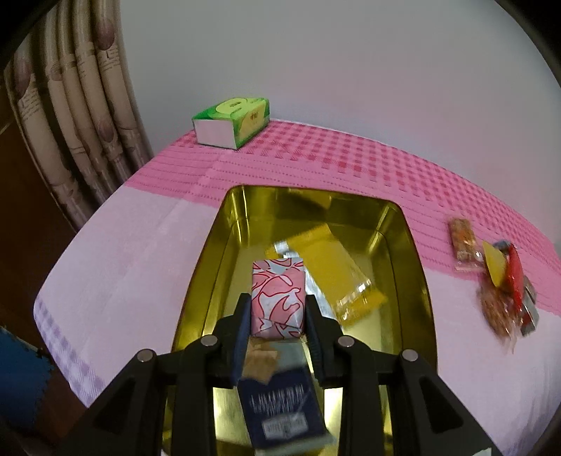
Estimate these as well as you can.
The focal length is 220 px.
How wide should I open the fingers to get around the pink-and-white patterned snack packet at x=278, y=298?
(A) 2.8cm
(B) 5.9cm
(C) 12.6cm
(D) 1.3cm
A
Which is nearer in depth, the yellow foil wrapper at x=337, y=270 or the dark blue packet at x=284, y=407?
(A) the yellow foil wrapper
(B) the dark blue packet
B
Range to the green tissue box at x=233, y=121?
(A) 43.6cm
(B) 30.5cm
B
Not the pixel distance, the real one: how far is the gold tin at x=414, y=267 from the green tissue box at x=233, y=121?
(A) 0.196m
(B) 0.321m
B
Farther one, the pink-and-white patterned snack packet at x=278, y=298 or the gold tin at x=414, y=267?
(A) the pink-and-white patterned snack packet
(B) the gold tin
B
